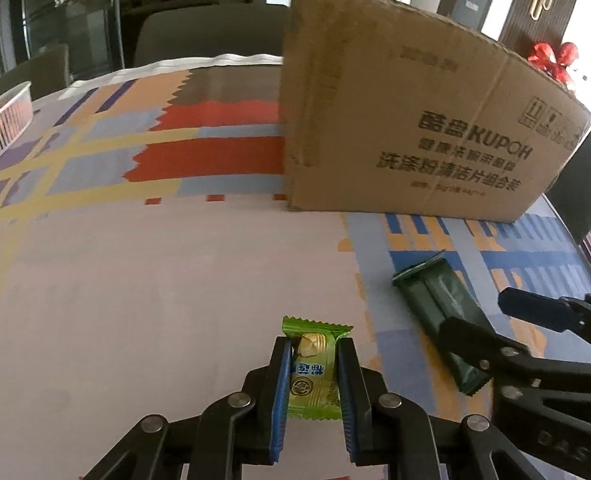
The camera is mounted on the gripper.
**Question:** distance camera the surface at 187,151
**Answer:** roughly 248mm

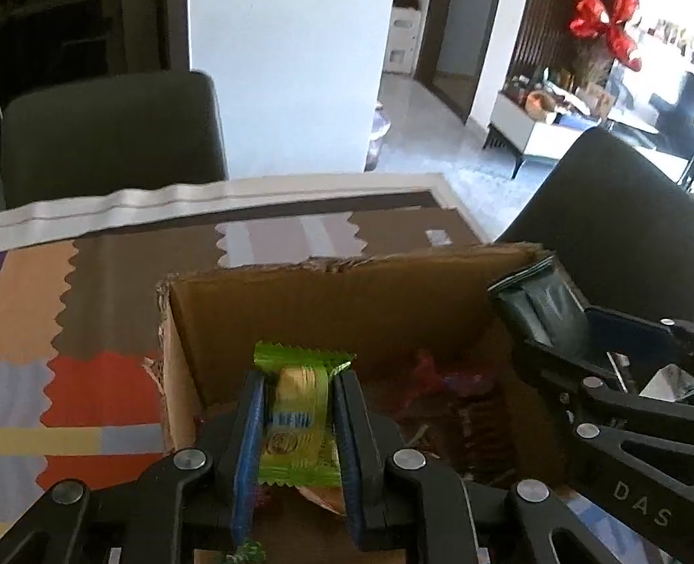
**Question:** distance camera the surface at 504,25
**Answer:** roughly 1973mm

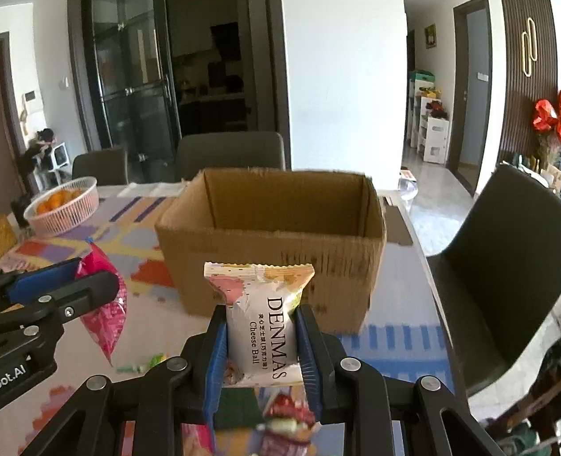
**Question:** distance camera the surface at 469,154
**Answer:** roughly 2713mm

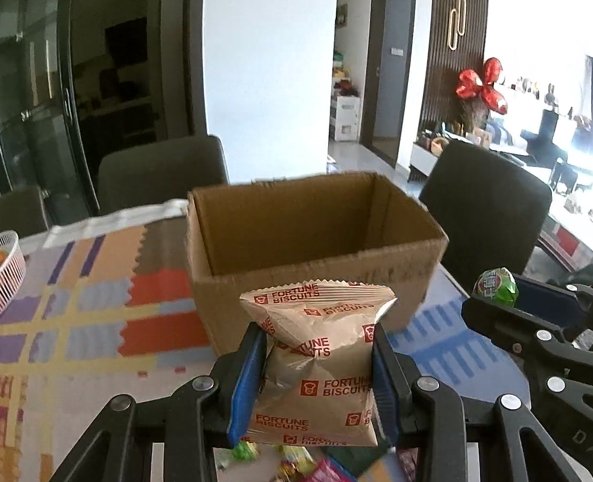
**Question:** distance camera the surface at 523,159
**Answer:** roughly 2466mm

